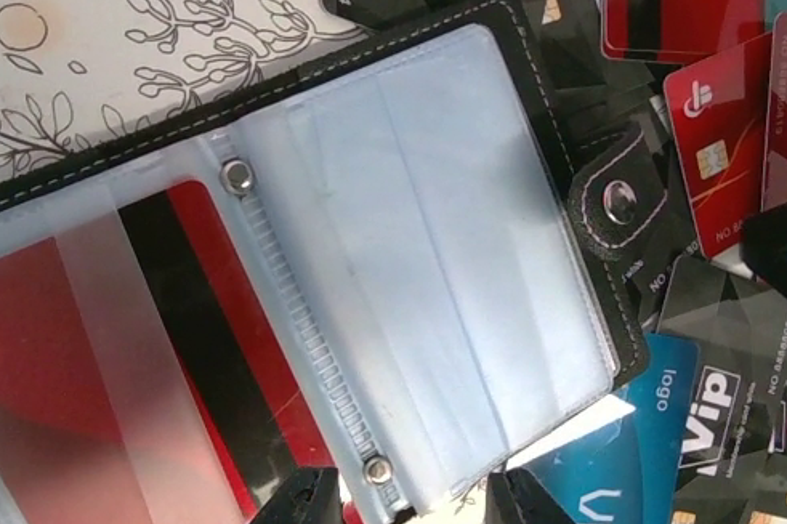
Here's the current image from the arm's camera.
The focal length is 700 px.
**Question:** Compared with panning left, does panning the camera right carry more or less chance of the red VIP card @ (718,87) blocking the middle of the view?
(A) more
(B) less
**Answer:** A

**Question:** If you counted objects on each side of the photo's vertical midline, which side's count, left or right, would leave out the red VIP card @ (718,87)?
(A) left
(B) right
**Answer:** A

